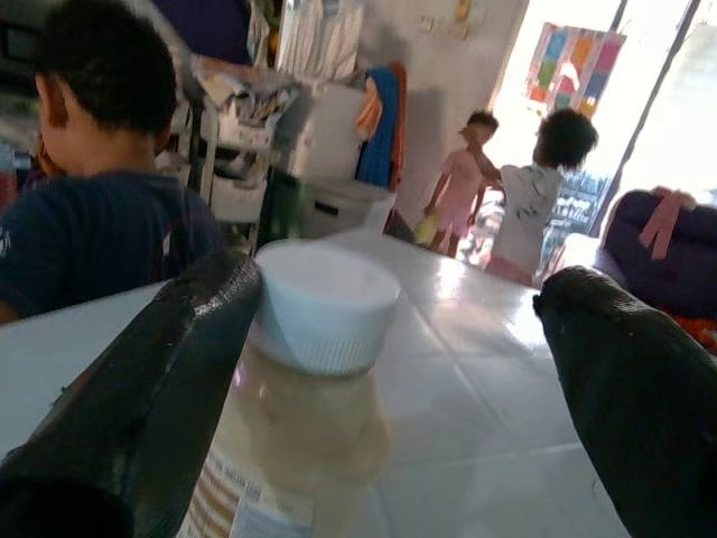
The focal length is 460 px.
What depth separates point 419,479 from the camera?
24.4cm

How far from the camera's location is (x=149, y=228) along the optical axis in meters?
0.56

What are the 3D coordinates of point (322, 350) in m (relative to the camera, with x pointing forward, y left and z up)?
(0.097, 0.008, -0.018)

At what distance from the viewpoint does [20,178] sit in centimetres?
98.6

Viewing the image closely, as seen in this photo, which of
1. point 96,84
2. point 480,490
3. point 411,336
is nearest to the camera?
point 480,490

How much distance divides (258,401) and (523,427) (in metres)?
0.26

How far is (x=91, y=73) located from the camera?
0.56 metres

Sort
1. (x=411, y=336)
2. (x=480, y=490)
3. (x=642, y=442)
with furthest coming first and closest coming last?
(x=411, y=336) → (x=480, y=490) → (x=642, y=442)

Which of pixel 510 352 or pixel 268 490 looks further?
pixel 510 352

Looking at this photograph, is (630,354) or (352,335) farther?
(352,335)

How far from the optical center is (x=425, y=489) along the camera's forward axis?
238 millimetres

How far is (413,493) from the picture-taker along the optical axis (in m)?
0.23

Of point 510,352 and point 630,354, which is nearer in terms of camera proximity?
point 630,354

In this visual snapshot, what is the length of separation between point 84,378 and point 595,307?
0.278 ft

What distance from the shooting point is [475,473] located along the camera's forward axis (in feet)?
0.85

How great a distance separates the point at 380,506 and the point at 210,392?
182 mm

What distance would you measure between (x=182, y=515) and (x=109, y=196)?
55.7 centimetres

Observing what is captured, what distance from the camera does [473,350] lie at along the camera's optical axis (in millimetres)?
408

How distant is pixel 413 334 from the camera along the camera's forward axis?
0.42 meters

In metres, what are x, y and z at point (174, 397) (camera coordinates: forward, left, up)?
(0.061, 0.025, -0.018)

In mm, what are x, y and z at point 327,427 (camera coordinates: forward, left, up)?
(106, 7, -38)

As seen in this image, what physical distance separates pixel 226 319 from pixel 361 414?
4.8 centimetres

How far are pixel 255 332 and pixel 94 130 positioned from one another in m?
0.62
